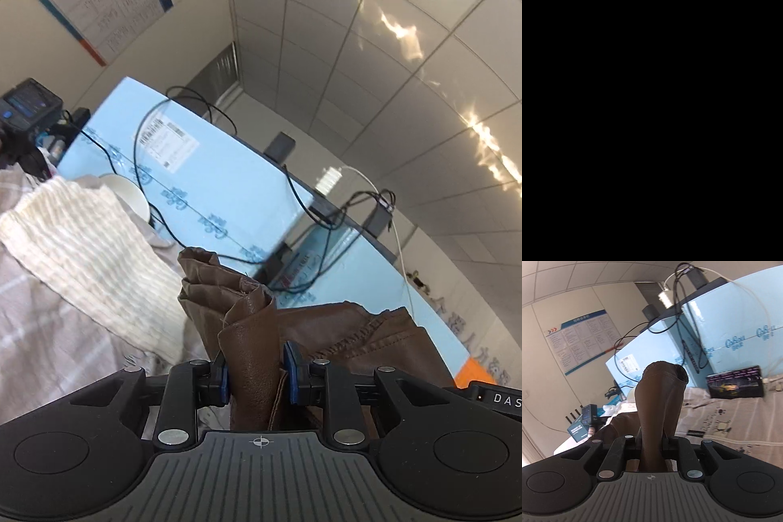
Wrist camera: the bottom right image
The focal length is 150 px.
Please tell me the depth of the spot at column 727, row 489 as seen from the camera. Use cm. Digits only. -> 4.3
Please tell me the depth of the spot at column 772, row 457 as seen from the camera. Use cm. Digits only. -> 15.0
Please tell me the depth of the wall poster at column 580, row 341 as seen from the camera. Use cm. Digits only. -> 191.4
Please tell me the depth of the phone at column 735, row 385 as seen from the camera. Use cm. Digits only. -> 31.7
